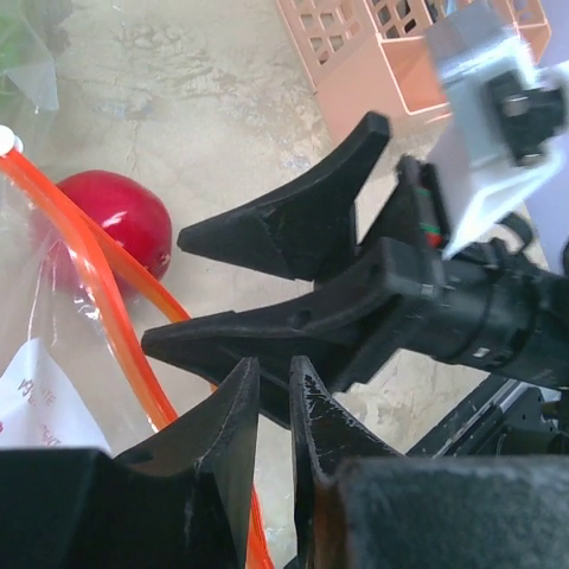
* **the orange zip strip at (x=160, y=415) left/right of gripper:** left
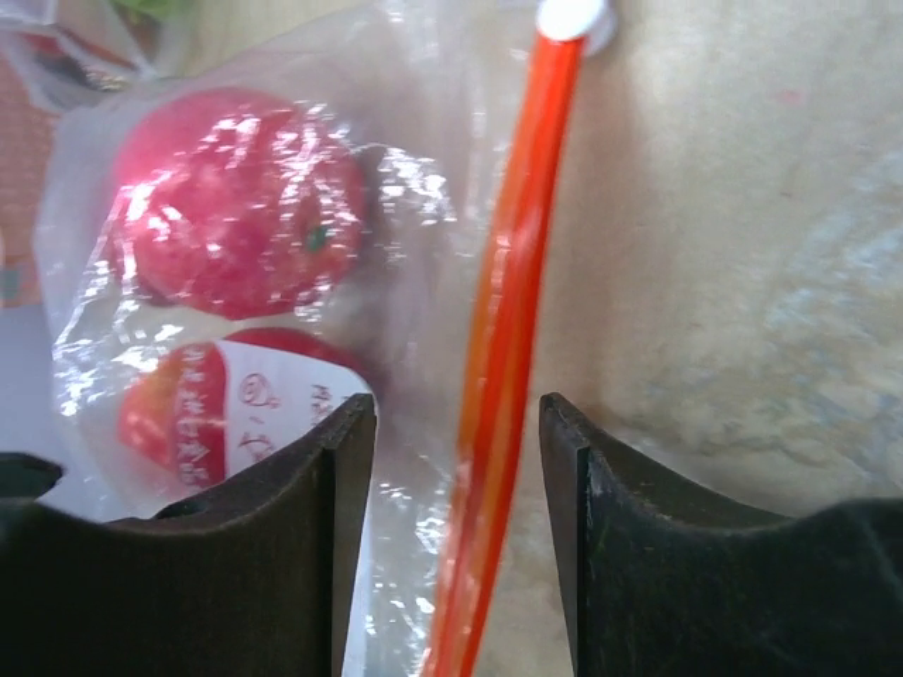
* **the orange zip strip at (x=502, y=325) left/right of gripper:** right
